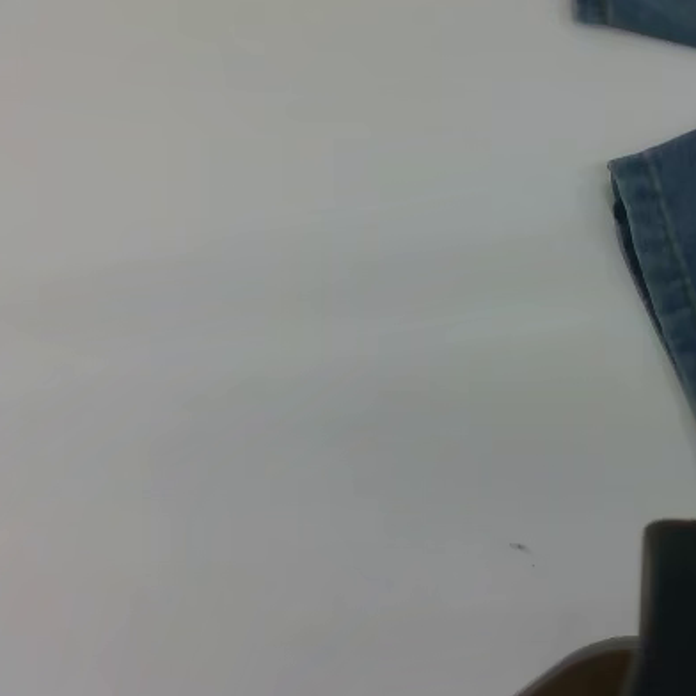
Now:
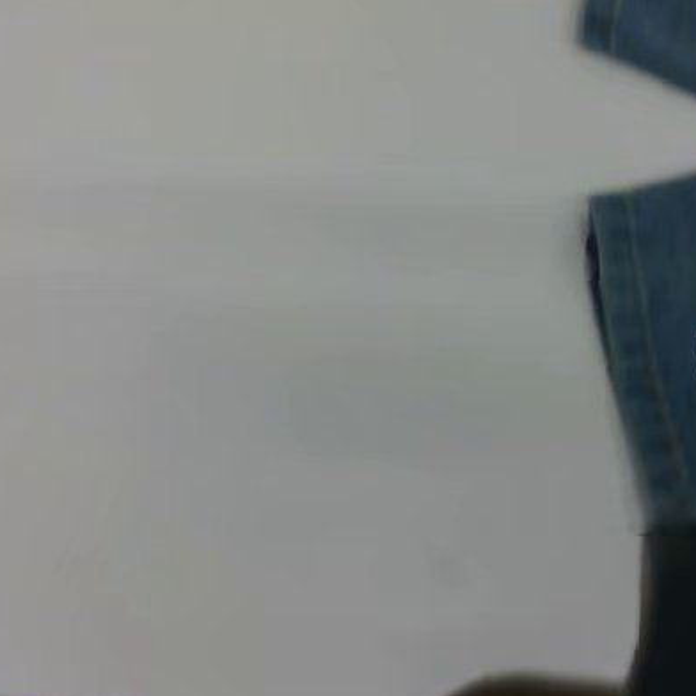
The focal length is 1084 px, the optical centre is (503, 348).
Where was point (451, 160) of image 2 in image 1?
[470, 152]
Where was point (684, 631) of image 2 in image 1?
on the gripper
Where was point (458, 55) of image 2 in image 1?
[461, 50]
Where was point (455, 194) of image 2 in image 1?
[479, 184]
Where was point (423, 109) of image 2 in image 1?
[435, 107]
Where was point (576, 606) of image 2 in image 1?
out of view
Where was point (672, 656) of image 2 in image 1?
on the gripper
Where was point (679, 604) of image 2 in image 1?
on the gripper
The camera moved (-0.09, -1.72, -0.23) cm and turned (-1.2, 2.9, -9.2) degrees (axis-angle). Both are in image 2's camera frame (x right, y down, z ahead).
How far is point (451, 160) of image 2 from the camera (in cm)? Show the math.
Match in image 1: (470, 152)
Lens distortion: small
Without the rotation = (470, 152) rotated by (1.2, -2.9, 9.2) degrees = (449, 121)
Shift in y = 121 − 160 = -39 px
Pixels from centre = 121 − 348 = -227 px
Depth = (focal length × move down − pixels from centre × move ahead) / shift = (1084 × (-1.72) − (-227) × (-0.23)) / (-39) = (-1864.48 − 52.21) / (-39) = -1916.69 / (-39) = 49.1 cm
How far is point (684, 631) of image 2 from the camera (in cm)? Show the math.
Match in image 1: it moves with the camera, so can't triangulate
Depth ≈ 9.9 cm
